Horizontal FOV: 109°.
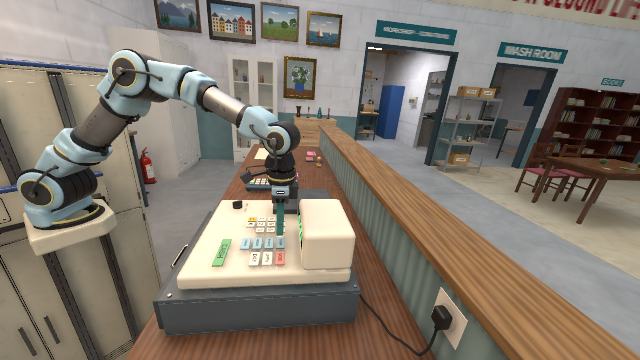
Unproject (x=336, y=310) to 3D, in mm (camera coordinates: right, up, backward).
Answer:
(40, -316, -559)

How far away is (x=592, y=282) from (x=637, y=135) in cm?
681.3

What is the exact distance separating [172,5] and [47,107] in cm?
426.0

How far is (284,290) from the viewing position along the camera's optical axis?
1.731 feet

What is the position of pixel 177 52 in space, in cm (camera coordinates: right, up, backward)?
(-213.7, 191.2, -346.4)

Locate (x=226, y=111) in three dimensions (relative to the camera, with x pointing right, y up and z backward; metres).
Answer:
(-0.204, 0.149, -0.504)

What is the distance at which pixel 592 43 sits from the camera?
484.0cm

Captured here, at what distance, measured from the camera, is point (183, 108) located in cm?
370.1

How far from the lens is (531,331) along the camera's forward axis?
34.9 cm

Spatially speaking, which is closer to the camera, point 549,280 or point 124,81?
point 124,81

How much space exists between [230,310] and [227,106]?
451 millimetres

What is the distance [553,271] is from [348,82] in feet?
12.991

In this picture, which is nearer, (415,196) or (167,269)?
(415,196)

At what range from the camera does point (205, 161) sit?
4.514m

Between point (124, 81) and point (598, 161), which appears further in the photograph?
point (598, 161)

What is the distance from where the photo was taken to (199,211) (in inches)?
108.51

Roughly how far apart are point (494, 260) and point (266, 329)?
1.775 feet

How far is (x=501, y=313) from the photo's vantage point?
0.375 m

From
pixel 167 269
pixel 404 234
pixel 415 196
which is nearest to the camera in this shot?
pixel 404 234

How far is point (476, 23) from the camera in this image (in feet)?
14.445

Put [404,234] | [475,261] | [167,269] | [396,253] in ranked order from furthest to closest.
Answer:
1. [167,269]
2. [396,253]
3. [404,234]
4. [475,261]

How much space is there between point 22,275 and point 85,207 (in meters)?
0.328

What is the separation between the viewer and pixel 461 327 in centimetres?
44.3
